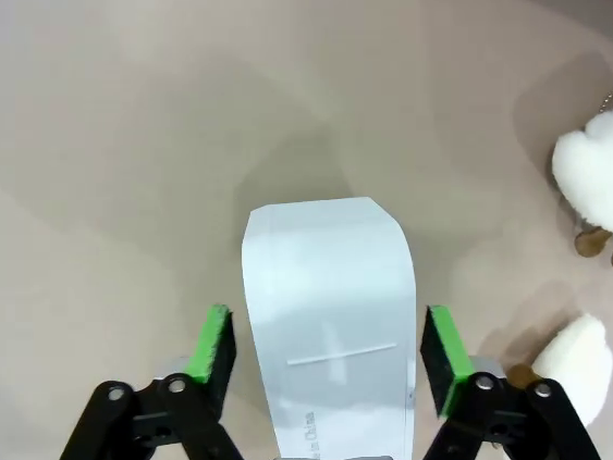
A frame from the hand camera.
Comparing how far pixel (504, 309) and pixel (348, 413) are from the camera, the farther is pixel (504, 309).
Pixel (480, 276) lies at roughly 182 millimetres from the camera.
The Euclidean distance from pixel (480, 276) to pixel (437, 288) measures 24 millimetres.
